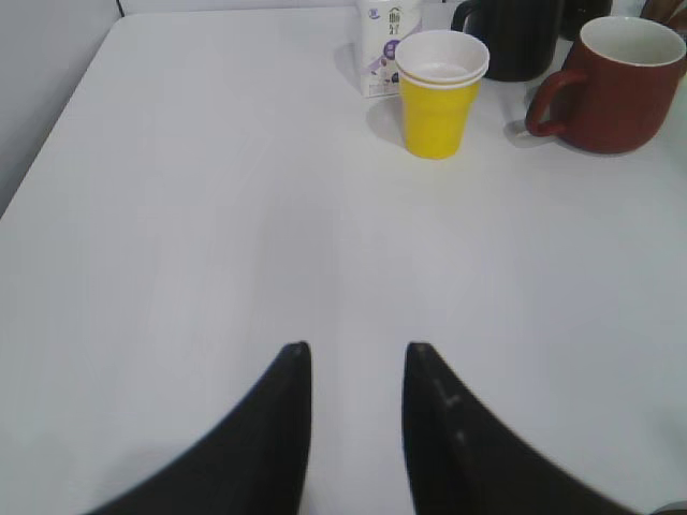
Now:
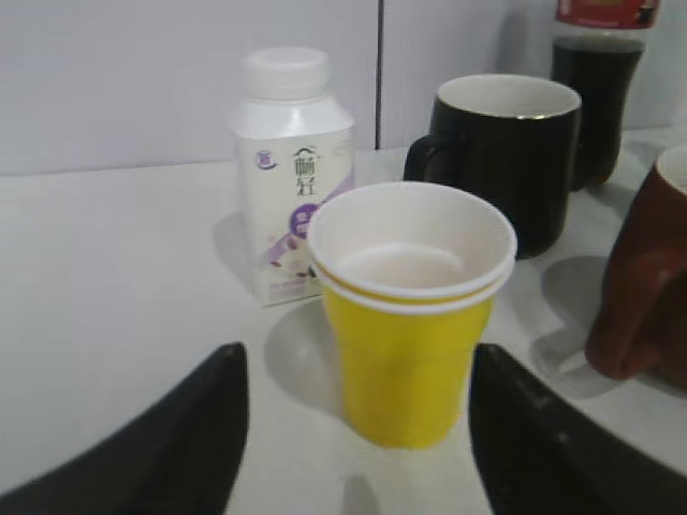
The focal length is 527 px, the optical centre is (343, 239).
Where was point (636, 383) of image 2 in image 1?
[554, 143]
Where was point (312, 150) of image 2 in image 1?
[399, 9]
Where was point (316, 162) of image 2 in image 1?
[400, 16]
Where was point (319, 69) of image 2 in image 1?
out of view
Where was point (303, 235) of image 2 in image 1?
[390, 57]
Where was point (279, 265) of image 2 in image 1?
[375, 74]
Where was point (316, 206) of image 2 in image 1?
[398, 41]
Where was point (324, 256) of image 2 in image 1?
[402, 63]
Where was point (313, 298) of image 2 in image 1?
[393, 96]
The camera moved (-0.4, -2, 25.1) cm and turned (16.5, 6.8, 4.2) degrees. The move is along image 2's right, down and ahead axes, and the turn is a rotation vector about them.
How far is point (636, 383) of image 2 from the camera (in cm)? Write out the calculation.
In image 1: (554, 143)
Lens distortion: small
Corrected for the turn = (554, 143) rotated by (-16.5, -6.8, -4.2) degrees = (480, 285)
Shift in x = 480 - 636 = -156 px
Pixels from centre = 480 - 343 = 137 px
Depth = (focal length × move right - pixels from centre × move ahead) / shift = (527 × (-0.4) - 137 × 25.1) / (-156) = (-210.8 - 3438.7) / (-156) = -3649.5 / (-156) = 23.4 cm
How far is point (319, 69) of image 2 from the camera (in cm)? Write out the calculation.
In image 1: out of view, so can't triangulate
Depth by eye ≈ 24.2 cm
